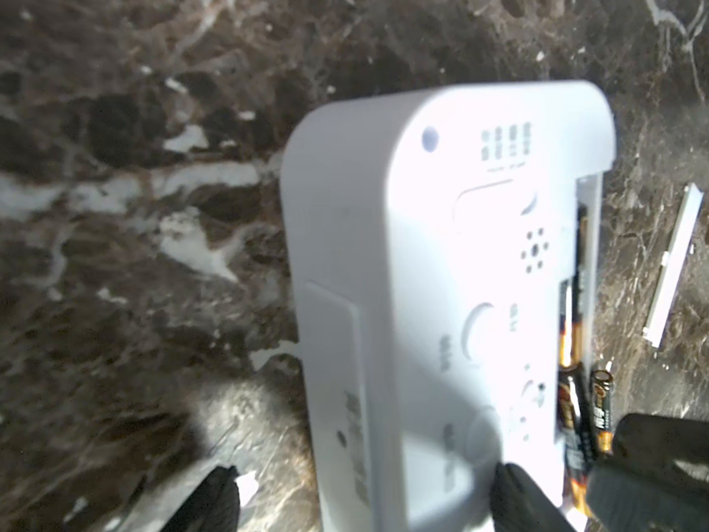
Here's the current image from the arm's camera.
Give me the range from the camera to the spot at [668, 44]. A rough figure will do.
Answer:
21 cm
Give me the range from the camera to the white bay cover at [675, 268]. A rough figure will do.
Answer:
26 cm
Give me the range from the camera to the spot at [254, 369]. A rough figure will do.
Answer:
11 cm
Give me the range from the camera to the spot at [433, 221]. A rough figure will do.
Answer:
7 cm
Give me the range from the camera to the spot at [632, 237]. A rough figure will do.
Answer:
22 cm
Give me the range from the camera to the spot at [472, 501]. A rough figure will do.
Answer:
9 cm
